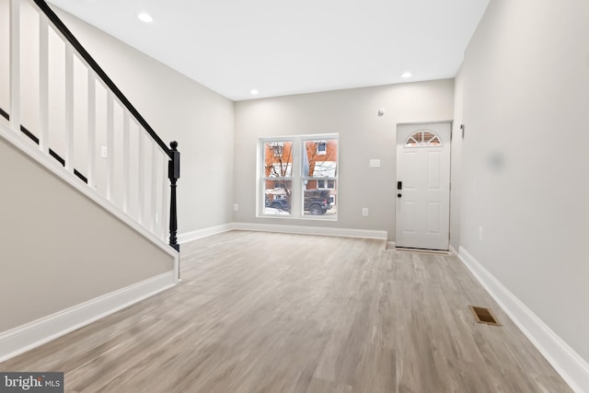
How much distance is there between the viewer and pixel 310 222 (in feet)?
17.8

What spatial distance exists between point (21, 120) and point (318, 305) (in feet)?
10.3

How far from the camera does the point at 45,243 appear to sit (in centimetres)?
159

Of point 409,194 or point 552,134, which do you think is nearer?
point 552,134

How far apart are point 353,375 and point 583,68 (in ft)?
6.13

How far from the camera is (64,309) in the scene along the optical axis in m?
1.70

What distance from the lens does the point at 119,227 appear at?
2.03 meters

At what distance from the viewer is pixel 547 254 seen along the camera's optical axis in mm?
1636

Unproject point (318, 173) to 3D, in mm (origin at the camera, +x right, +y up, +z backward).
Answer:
(482, 455, -5496)

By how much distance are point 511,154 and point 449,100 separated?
2.80m

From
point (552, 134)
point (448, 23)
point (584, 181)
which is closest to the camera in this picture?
point (584, 181)

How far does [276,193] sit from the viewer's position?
19.1 feet

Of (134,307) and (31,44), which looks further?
(31,44)

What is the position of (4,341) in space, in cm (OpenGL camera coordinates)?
(-148, -74, -141)

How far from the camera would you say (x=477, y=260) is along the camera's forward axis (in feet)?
9.80

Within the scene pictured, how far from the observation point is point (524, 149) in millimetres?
1963

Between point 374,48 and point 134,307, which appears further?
point 374,48

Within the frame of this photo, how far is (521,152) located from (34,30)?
171 inches

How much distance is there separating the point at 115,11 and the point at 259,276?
3.15m

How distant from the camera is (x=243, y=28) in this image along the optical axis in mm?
3209

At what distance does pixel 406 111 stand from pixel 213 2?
11.2 feet

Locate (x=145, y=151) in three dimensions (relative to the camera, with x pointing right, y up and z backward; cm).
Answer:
(-204, 62, -382)

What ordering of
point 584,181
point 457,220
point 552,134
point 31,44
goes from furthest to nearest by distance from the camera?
point 457,220 > point 31,44 > point 552,134 > point 584,181
